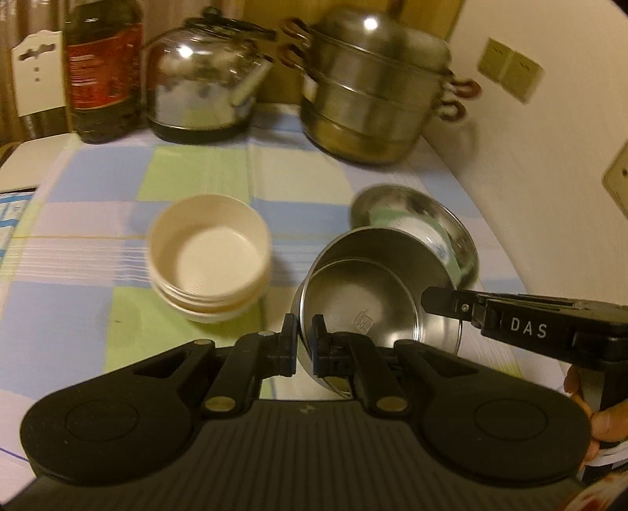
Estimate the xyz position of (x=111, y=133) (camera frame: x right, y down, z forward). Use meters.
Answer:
(-0.374, -0.222, 0.436)

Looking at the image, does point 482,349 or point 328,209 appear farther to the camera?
point 328,209

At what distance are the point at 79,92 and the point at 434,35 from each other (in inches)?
24.75

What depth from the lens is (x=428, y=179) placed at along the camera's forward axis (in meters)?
0.576

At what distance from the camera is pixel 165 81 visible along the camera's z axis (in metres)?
0.401

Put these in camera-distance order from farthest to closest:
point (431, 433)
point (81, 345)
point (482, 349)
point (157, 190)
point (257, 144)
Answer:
point (257, 144)
point (157, 190)
point (482, 349)
point (81, 345)
point (431, 433)

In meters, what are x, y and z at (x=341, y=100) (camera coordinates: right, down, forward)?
(0.059, -0.252, 0.449)

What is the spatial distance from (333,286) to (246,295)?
3.43 inches

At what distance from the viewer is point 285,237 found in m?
0.394

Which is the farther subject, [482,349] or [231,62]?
[231,62]

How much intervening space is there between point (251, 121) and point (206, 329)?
0.443 m

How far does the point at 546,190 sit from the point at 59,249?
779 millimetres

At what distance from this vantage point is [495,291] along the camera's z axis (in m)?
0.412

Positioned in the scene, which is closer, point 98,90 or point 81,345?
point 81,345

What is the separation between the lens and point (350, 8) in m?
0.366

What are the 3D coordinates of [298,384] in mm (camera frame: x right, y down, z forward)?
(-9, 136, 275)

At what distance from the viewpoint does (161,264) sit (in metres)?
0.253

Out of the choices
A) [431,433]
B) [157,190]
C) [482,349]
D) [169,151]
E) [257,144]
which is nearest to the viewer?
[431,433]

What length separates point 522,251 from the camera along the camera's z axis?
1.474ft

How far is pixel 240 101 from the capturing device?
1.475ft

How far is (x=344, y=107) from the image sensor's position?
45.5 cm

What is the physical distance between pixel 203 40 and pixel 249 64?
10.2 cm

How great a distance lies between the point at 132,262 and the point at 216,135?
28.8cm
